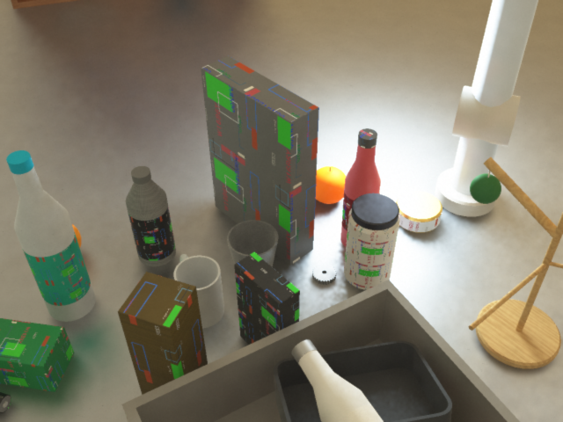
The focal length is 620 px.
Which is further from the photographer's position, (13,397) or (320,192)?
(320,192)

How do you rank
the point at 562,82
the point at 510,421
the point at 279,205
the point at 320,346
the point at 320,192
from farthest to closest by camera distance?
the point at 562,82, the point at 320,192, the point at 279,205, the point at 320,346, the point at 510,421

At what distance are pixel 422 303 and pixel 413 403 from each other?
0.793 feet

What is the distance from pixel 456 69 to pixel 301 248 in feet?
2.49

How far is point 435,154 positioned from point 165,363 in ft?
2.52

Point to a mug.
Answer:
[201, 277]

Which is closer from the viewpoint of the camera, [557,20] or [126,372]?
[126,372]

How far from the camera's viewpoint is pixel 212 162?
111.6 cm

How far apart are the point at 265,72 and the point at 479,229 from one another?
0.70 meters

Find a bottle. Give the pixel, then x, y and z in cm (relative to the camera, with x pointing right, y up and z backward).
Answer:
(50,244), at (-32.7, -4.8, -88.3)

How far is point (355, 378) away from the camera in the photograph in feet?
2.80

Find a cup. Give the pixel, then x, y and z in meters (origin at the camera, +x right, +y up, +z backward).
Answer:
[252,240], at (-0.049, -0.051, -1.071)

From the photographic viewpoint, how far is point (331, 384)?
0.75 metres

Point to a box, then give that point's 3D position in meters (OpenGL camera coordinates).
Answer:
(163, 331), at (-0.141, -0.143, -0.742)

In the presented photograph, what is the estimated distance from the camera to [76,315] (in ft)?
3.25

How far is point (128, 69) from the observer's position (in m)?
1.57

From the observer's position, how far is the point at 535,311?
986 millimetres

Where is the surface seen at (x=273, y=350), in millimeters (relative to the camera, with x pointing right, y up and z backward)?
(-11, -185, -829)

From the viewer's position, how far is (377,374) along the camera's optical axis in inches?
33.81

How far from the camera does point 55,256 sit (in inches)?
35.42

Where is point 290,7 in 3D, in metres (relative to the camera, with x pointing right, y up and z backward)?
(0.027, 0.599, -1.835)
